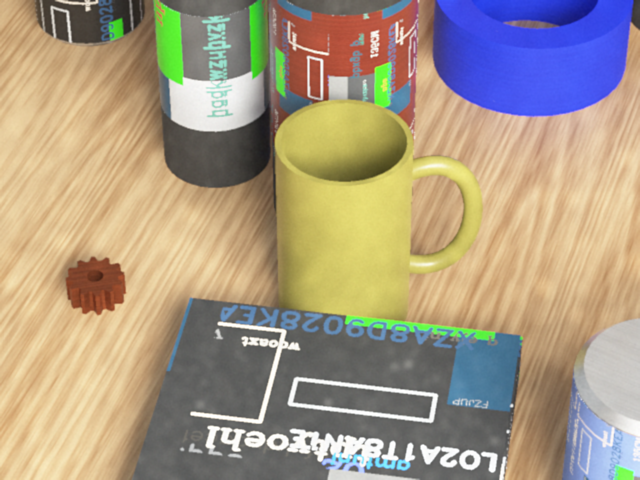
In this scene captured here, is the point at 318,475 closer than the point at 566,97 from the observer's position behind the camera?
Yes

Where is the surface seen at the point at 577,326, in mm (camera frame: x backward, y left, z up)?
(-1085, -132, -44)

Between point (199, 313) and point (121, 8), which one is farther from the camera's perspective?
point (121, 8)

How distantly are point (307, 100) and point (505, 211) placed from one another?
5.70 inches

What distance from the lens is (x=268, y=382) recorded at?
40.05 inches

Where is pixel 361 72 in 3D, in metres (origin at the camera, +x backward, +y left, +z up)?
(-1.058, -0.021, 0.084)

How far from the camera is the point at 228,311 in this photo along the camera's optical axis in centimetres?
105.5

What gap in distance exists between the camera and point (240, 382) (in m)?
1.017

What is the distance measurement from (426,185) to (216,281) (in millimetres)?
138

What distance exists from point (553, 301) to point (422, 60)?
21.9 cm

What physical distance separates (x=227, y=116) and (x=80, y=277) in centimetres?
12.1

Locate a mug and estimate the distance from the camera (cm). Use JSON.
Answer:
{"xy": [356, 221], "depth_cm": 101.5}

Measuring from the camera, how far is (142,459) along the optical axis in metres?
0.980

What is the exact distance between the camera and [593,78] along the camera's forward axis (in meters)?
1.211

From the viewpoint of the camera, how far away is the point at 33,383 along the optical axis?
3.464 ft

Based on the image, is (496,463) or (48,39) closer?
(496,463)

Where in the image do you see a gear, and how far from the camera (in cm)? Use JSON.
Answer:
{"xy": [96, 285], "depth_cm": 109.0}

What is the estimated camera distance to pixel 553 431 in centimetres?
102.9

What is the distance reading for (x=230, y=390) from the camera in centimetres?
101.3
